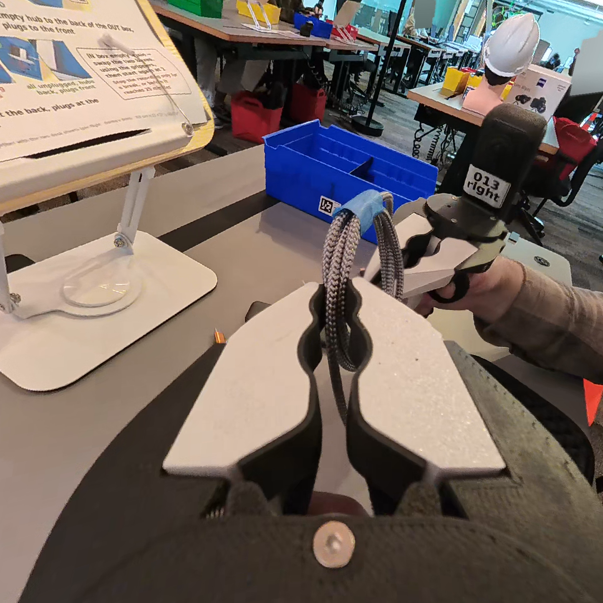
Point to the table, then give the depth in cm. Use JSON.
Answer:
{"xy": [0, 452], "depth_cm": 28.0}

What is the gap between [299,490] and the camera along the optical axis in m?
0.281

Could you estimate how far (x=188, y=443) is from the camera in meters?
0.069

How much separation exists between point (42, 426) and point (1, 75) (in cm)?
26.1

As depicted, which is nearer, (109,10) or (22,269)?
(109,10)

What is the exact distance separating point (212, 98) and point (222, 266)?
2.860m

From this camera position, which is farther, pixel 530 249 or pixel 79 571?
pixel 530 249

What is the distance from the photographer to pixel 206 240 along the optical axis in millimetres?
521

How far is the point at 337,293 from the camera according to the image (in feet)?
0.395

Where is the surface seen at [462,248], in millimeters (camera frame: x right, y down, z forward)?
(131, -42, 257)

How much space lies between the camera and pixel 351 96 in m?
4.160

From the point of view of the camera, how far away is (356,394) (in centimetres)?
7.6

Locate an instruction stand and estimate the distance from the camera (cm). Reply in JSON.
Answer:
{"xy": [78, 301], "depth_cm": 38.5}

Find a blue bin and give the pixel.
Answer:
[347, 170]

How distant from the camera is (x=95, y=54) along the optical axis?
31.7cm

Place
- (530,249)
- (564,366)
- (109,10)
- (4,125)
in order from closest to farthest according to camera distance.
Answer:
1. (4,125)
2. (109,10)
3. (564,366)
4. (530,249)

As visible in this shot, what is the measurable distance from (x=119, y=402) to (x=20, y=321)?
140 mm

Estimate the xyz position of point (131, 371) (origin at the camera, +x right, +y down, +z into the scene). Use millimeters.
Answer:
(-161, 69, 346)

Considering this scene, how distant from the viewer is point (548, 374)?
1.434 feet

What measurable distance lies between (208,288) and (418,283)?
0.944ft
